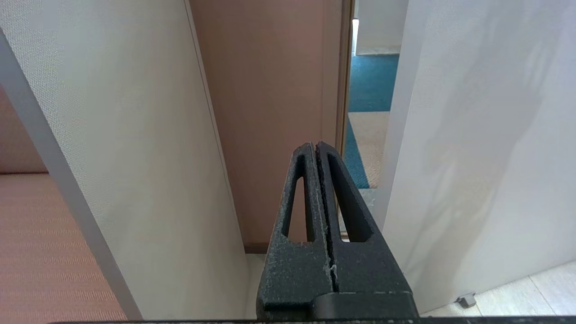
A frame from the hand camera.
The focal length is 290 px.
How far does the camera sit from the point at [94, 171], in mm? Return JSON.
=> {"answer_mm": 281}
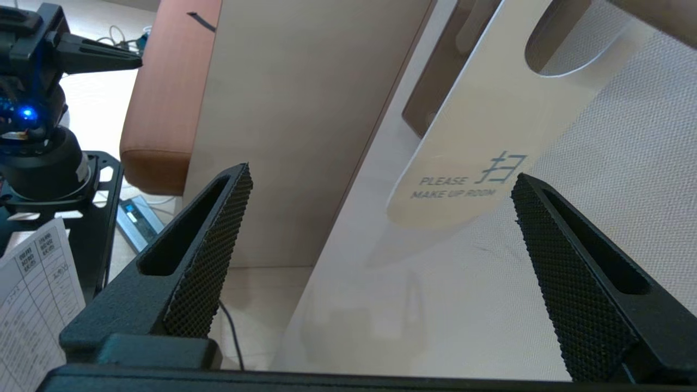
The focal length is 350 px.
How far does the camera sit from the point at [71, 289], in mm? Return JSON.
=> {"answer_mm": 285}
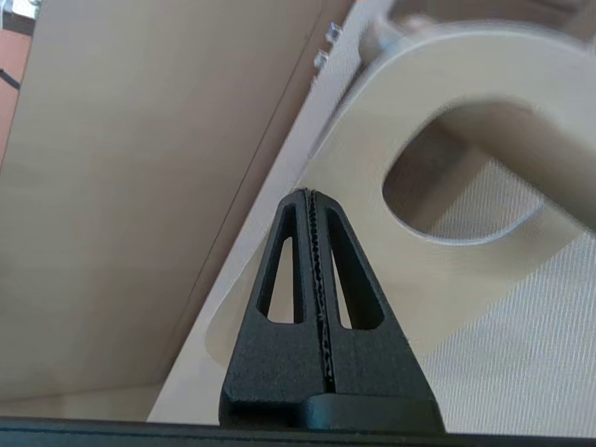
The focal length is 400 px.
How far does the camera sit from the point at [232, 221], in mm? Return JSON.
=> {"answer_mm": 784}
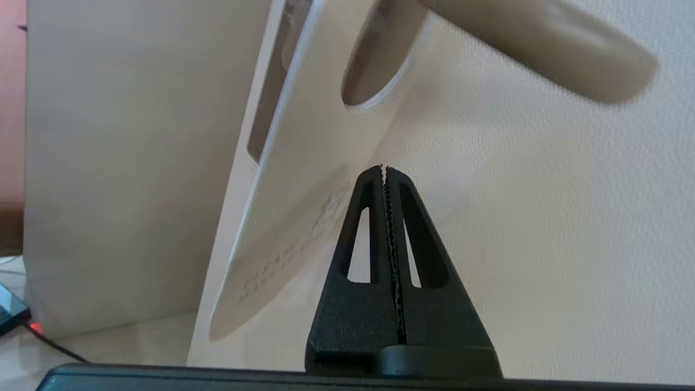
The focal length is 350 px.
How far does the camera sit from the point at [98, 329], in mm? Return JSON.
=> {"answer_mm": 858}
